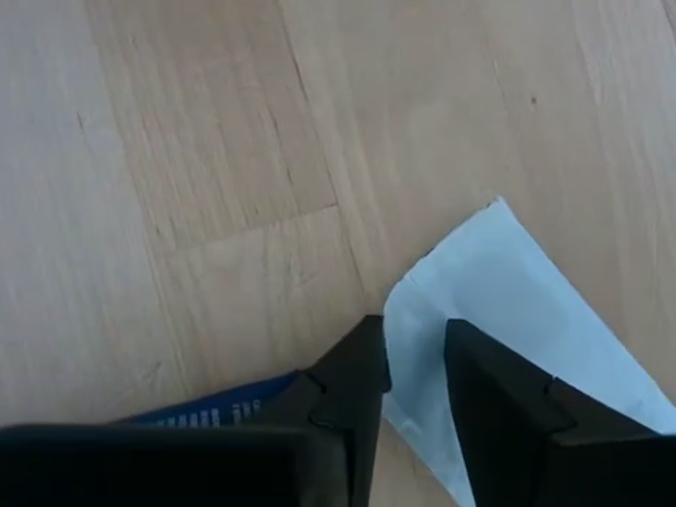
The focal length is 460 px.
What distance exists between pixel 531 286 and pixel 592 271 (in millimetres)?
15

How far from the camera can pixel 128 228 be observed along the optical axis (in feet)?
0.33

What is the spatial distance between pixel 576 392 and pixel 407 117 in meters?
0.06

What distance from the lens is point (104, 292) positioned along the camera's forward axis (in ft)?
0.33

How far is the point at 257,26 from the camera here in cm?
9.9

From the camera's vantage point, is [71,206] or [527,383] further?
[71,206]

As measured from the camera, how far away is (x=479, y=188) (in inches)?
3.82

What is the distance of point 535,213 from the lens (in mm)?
97

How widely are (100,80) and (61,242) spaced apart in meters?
0.04

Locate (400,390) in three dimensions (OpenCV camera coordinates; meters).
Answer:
(0.014, 0.030, 0.097)

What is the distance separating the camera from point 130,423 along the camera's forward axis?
0.10 m

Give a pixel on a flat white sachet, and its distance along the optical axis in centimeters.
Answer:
(514, 331), 9.6 centimeters

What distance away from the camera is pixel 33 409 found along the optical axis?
10.0 centimetres

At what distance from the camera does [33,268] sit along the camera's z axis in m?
0.10

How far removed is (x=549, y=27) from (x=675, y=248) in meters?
0.06

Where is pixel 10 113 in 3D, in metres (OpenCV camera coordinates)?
(-0.069, -0.029, 0.100)

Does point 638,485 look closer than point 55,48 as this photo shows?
Yes

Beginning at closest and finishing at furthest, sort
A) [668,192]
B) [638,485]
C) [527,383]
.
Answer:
[638,485], [527,383], [668,192]
